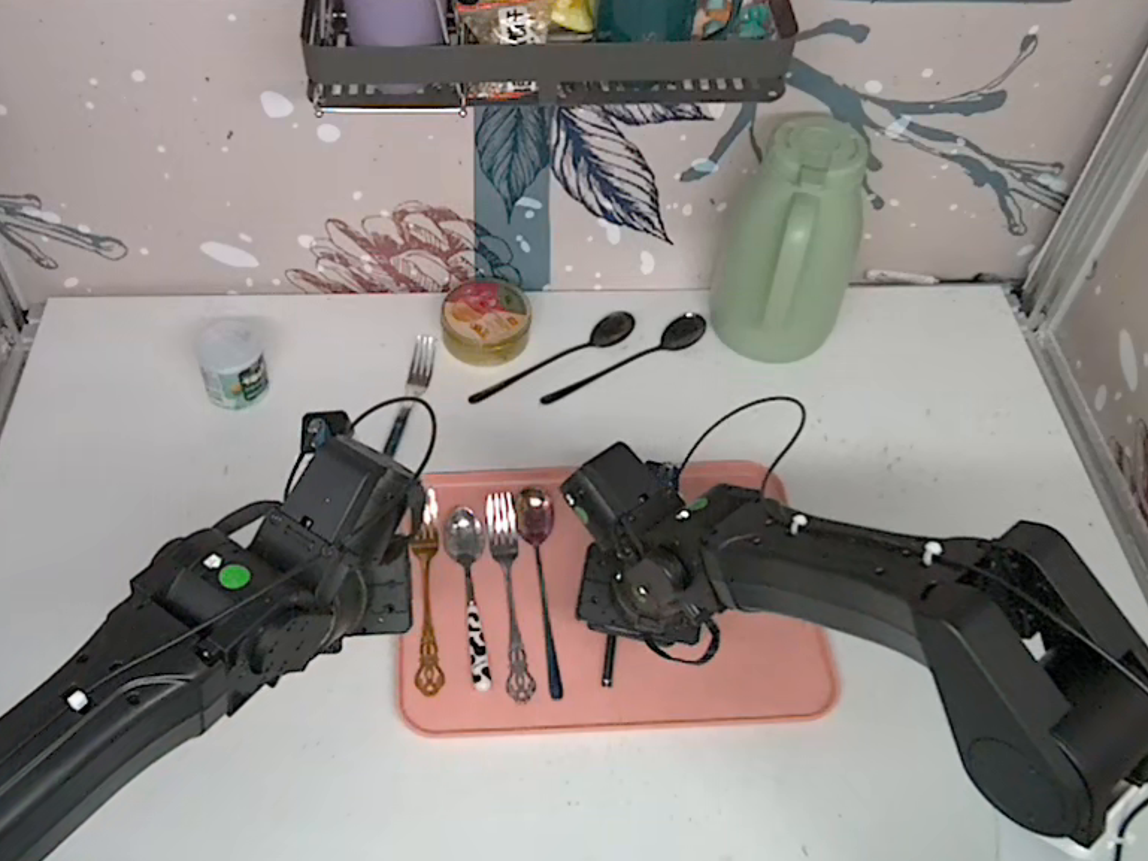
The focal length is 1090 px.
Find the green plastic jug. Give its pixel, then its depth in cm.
(780, 276), 103.1 cm
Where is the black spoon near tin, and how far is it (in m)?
(617, 326), 1.203 m
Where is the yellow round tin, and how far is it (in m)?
(485, 323), 1.170 m
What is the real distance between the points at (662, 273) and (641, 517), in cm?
54.8
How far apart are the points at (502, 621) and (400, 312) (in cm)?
41.1
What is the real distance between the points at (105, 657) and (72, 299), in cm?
83.6
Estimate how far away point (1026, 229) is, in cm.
124.9
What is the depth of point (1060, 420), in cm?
113.3
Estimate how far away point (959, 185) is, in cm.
120.4
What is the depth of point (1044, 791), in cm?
51.2
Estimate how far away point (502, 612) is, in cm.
98.0
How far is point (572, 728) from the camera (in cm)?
90.4
